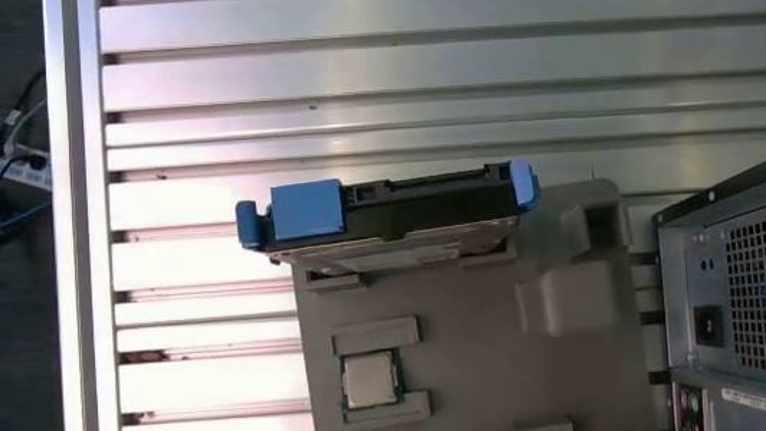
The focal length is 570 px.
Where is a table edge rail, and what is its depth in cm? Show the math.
Position in the image: (65, 294)
Endpoints: (57, 281), (111, 278)
Apparent size = √((111 − 57)² + (281 − 278)²) = 54 px
Physical size ≈ 3.5 cm
Depth = focal length × physical size ÷ apparent size = 570 × 3.5 ÷ 54 = 36.9 cm
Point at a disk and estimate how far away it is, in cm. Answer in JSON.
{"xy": [388, 206], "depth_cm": 22.2}
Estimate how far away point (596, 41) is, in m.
0.386
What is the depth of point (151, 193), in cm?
37.6
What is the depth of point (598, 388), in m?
0.370
